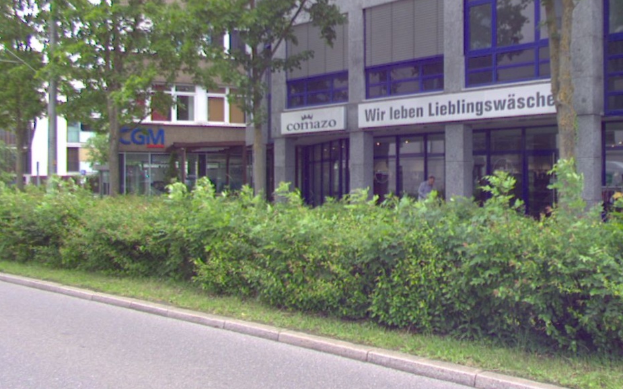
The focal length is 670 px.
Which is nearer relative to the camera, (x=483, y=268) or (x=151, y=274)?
(x=483, y=268)

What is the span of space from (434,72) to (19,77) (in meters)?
16.5

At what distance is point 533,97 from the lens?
15.8 meters

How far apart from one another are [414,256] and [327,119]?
50.4 ft

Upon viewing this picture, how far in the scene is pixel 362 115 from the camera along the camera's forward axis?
20.2m

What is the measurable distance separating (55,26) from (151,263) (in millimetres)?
17197

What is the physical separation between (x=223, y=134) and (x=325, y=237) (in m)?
27.5

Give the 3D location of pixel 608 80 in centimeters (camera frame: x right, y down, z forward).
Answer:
(709, -264, 1521)

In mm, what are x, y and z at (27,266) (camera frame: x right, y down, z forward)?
(-5133, 1271, 13134)

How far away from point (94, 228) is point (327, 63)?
39.6 feet

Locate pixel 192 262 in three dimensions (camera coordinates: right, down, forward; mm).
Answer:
(-1575, 901, 9452)

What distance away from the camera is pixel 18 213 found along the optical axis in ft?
45.5

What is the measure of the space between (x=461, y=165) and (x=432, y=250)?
39.3 feet

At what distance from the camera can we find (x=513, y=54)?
1664 centimetres

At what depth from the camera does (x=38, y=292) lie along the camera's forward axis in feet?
36.1

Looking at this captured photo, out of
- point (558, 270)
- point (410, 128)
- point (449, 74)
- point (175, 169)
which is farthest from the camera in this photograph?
point (175, 169)

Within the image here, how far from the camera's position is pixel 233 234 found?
903 centimetres

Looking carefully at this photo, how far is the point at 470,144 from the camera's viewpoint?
704 inches

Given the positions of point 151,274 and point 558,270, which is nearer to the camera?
point 558,270

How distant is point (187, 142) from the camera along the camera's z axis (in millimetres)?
33885

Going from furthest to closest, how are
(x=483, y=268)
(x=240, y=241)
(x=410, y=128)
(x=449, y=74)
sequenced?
1. (x=410, y=128)
2. (x=449, y=74)
3. (x=240, y=241)
4. (x=483, y=268)

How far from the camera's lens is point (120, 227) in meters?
10.9
